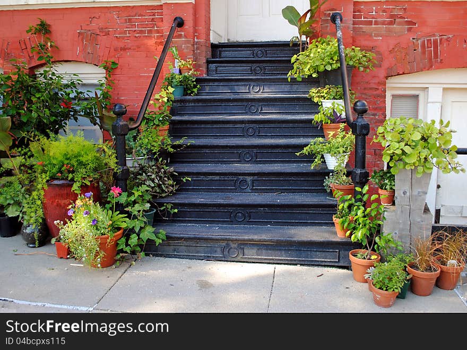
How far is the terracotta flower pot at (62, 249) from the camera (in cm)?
386.7
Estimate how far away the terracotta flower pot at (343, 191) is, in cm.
390.2
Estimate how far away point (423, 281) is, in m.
3.18
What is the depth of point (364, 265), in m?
3.38
